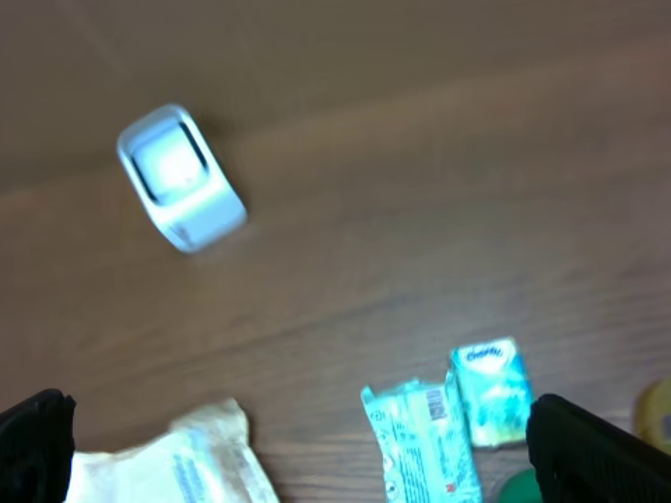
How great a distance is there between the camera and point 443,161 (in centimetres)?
47.7

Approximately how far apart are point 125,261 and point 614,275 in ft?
1.646

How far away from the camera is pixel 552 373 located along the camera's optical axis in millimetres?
368

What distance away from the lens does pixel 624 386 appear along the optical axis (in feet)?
1.156

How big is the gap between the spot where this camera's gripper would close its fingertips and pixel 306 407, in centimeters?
32.5

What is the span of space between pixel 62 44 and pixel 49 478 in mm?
511

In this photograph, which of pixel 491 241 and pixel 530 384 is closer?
pixel 530 384

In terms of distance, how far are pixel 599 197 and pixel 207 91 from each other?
0.426m

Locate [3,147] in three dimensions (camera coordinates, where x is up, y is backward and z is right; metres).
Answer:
(0.143, -0.591, -0.454)

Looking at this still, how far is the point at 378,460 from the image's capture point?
370mm

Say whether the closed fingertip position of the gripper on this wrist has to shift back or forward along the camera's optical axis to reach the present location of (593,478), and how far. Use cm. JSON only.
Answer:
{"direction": "back", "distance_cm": 1.8}

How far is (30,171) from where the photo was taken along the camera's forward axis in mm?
638

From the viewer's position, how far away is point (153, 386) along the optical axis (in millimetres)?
447

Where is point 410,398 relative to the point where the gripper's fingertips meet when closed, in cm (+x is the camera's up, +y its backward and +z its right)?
(-8.4, -27.2, 6.5)

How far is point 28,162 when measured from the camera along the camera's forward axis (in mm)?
623

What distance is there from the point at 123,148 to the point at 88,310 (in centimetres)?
19.1

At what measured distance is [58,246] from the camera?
1.850 ft

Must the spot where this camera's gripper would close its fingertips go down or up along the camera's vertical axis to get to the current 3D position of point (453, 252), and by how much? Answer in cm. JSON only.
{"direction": "up", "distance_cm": 3.4}

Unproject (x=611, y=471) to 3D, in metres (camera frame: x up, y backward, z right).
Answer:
(-0.034, -0.072, 0.043)

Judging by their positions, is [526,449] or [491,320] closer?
[526,449]

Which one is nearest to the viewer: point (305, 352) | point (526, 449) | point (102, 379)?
point (526, 449)

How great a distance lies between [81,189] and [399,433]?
0.519 m

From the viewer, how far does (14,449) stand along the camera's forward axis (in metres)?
0.073

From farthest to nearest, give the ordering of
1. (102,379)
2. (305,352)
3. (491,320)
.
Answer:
(102,379) → (305,352) → (491,320)

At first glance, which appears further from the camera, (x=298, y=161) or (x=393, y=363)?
(x=298, y=161)

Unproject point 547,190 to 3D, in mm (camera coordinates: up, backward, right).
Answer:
(57, -435, 199)

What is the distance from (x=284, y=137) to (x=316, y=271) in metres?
0.186
